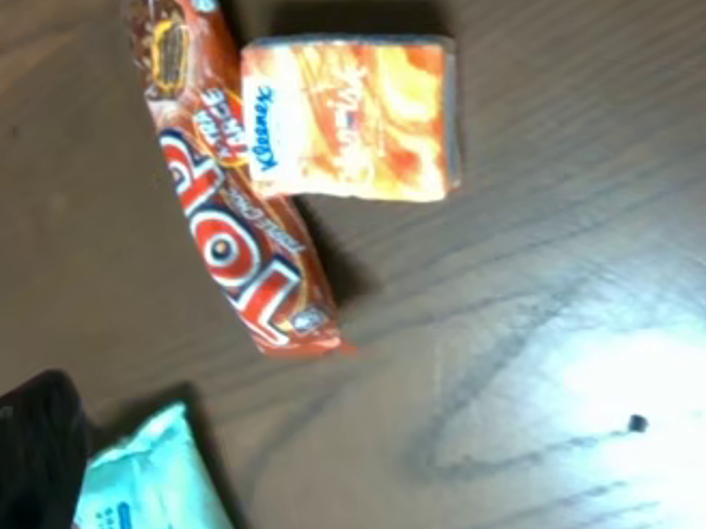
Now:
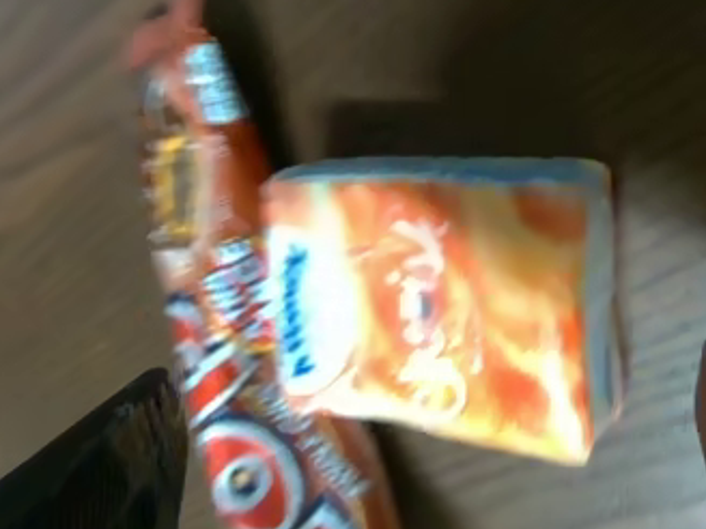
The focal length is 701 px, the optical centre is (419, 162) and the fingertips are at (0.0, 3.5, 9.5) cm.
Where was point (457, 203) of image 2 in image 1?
[371, 56]
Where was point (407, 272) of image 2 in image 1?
[340, 99]
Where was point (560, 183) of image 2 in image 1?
[431, 44]
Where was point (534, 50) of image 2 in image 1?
out of view
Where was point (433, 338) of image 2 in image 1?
[355, 138]
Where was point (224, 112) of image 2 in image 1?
[206, 4]
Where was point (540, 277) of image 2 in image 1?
[420, 95]
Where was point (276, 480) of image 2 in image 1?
[244, 247]
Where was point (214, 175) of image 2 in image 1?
[199, 46]
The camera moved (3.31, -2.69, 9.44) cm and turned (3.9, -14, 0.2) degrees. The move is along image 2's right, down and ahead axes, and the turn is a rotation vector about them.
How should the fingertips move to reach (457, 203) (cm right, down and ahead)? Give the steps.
Match in image 1: (371, 56)
Lens distortion: small
Corrected for the turn = (371, 56) rotated by (-3.9, 14, -0.2) degrees = (543, 103)
Parallax in y = 103 - 203 = -100 px
Pixels from centre = 103 - 162 = -59 px
Depth = (focal length · move down - pixels from centre · move ahead) / parallax = (701 · (-2.69) - (-59) · 9.44) / (-100) = (-1885.69 - (-556.96)) / (-100) = -1328.73 / (-100) = 13.3 cm
Right of the camera = (x - centre x) · depth / focal length = (457 - 419) · 13.3 / 701 = 0.7 cm
Down from the camera = (y - centre y) · depth / focal length = (203 - 162) · 13.3 / 701 = 0.8 cm
Offset = (right, down, depth) - fingertips = (0.7, 0.8, 13.3) - (0.0, 3.5, 9.5) = (0.7, -2.7, 3.8) cm
Between the fingers? no
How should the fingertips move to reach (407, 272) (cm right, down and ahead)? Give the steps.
Match in image 1: (340, 99)
Lens distortion: small
Corrected for the turn = (340, 99) rotated by (-3.9, 14, -0.2) degrees = (512, 147)
Parallax in y = 147 - 272 = -125 px
Pixels from centre = 147 - 162 = -15 px
Depth = (focal length · move down - pixels from centre · move ahead) / parallax = (701 · (-2.69) - (-15) · 9.44) / (-125) = (-1885.69 - (-141.6)) / (-125) = -1744.09 / (-125) = 14.0 cm
Right of the camera = (x - centre x) · depth / focal length = (407 - 419) · 14.0 / 701 = -0.2 cm
Down from the camera = (y - centre y) · depth / focal length = (272 - 162) · 14.0 / 701 = 2.2 cm
Offset = (right, down, depth) - fingertips = (-0.2, 2.2, 14.0) - (0.0, 3.5, 9.5) = (-0.2, -1.3, 4.5) cm
Between the fingers? no
